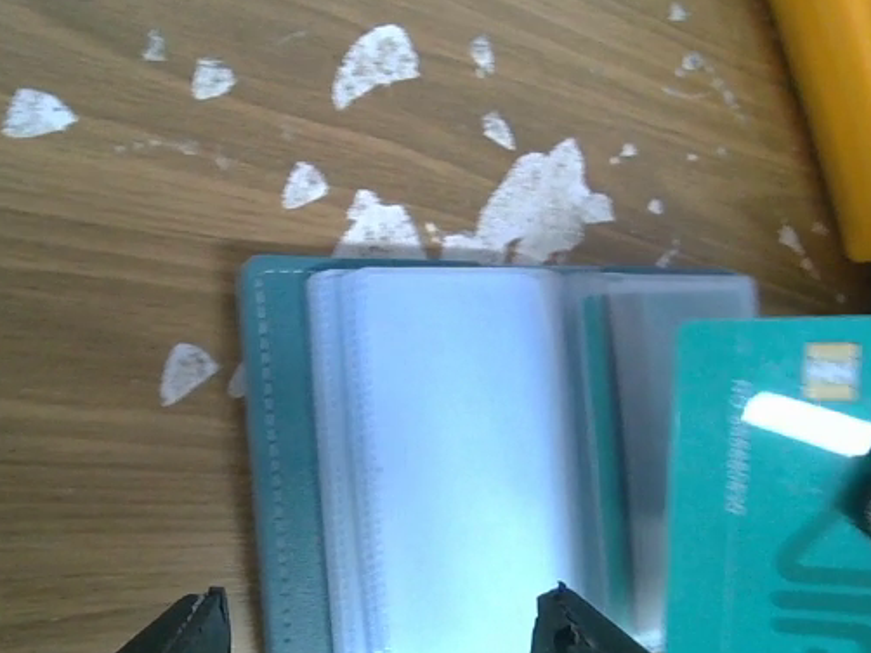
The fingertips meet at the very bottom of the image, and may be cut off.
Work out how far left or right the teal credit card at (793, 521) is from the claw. Right by 8.2 cm.
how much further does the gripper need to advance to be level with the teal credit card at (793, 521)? 3.8 cm.
